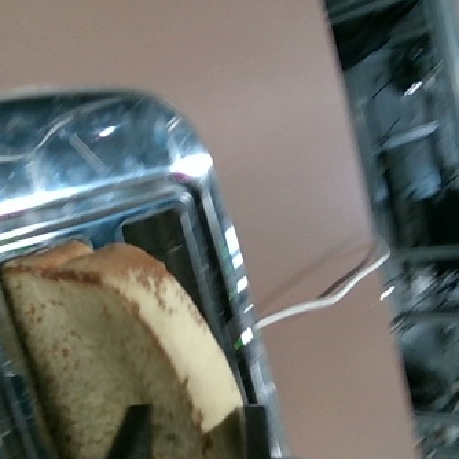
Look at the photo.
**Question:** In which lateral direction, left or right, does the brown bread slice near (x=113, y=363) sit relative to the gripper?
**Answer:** left

